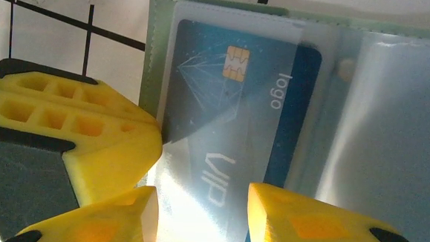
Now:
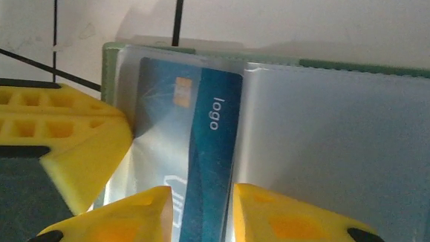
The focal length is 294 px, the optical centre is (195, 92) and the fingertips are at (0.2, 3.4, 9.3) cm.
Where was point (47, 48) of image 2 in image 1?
[82, 1]
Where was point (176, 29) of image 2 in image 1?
out of view
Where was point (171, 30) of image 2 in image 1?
out of view
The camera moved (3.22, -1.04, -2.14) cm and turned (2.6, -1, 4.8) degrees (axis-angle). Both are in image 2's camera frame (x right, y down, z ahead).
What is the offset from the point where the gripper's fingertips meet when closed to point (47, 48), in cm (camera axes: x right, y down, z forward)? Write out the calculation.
Same point in image 1: (82, 1)
Lens distortion: small
Without the rotation = (82, 1) rotated by (-2.6, 1, -4.8) degrees = (83, 25)
Parallax in x = 83 - 47 = 36 px
Pixels from centre = 83 - 195 = -112 px
Depth = (focal length · move right - pixels from centre · move ahead) / parallax = (294 · 3.22 - (-112) · (-2.14)) / 36 = (946.68 - 239.68) / 36 = 707 / 36 = 19.6 cm
Right of the camera = (x - centre x) · depth / focal length = (47 - 195) · 19.6 / 294 = -9.9 cm
Down from the camera = (y - centre y) · depth / focal length = (48 - 92) · 19.6 / 294 = -2.9 cm
Offset = (right, down, depth) - fingertips = (-9.9, -2.9, 19.6) - (0.2, 3.4, 9.3) = (-10.1, -6.3, 10.3) cm
Between the fingers? no
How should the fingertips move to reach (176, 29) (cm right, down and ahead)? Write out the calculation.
Same point in image 1: out of view, so can't triangulate
Depth by eye ≈ 12.6 cm
Right of the camera = (x - centre x) · depth / focal length = (176 - 195) · 12.6 / 294 = -0.8 cm
Down from the camera = (y - centre y) · depth / focal length = (29 - 92) · 12.6 / 294 = -2.7 cm
Offset = (right, down, depth) - fingertips = (-0.8, -2.7, 12.6) - (0.2, 3.4, 9.3) = (-1.0, -6.1, 3.3) cm
Between the fingers? no
